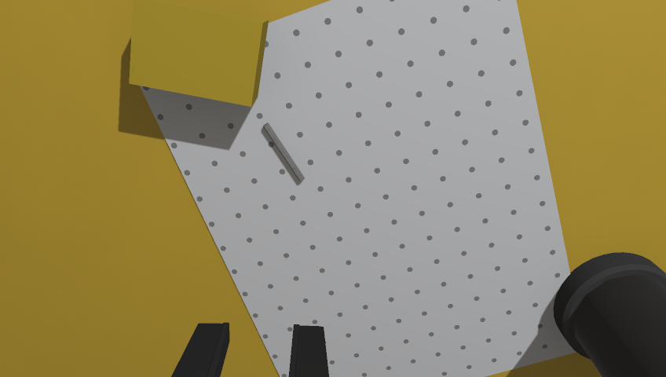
Q: Give the depth of the block at x=197, y=50 relative to the camera.
A: 30.2 cm
Q: is the surface at x=131, y=364 more distant from the lens than the surface at x=258, y=173
(yes/no)
A: Yes
Q: The surface at x=613, y=107 — depth?
A: 34.9 cm
Q: How far is it from the block at x=197, y=50 over to the surface at x=613, y=107?
A: 27.9 cm
Q: Could you estimate how far the surface at x=349, y=336 is from the camera?
A: 41.6 cm
Q: Looking at this photo, what's the depth of the surface at x=45, y=372?
A: 42.9 cm
